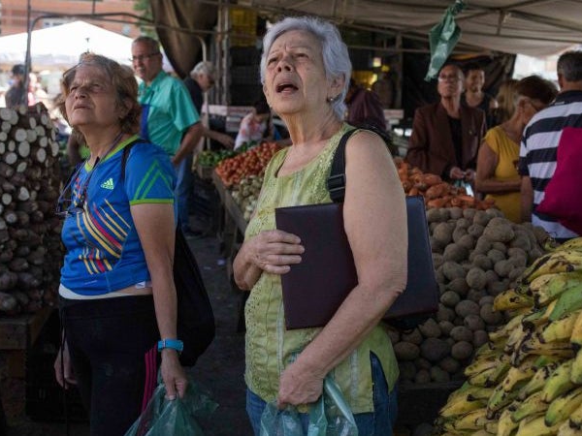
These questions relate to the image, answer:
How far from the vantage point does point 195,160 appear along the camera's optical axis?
1092 centimetres

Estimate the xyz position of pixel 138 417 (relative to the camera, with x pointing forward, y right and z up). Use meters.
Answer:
(2.64, -0.56, -0.74)

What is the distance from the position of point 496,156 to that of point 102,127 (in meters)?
3.41

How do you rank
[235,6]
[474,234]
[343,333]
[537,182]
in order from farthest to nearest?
[235,6] > [537,182] > [474,234] > [343,333]

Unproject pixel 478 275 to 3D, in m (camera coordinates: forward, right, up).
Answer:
(3.35, 0.86, -0.27)

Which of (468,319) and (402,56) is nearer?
(468,319)

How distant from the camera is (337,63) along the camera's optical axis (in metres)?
2.04

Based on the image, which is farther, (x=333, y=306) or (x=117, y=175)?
(x=117, y=175)

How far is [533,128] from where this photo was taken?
179 inches

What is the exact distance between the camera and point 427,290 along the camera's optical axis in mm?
1998

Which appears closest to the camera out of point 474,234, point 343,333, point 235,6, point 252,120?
point 343,333

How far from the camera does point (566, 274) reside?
6.66 ft

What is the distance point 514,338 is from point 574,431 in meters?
0.48

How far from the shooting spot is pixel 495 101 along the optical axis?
974cm

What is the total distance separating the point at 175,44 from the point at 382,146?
10.5 meters

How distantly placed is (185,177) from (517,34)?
4530 mm

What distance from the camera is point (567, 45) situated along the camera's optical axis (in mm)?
10241

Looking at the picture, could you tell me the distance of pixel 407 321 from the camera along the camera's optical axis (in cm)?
203

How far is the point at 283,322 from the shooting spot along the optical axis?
2.02 m

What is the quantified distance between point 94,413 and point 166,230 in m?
0.74

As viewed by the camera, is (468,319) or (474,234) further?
(474,234)

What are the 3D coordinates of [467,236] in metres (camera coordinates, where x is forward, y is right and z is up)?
(3.73, 0.90, -0.10)

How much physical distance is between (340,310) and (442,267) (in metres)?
1.73
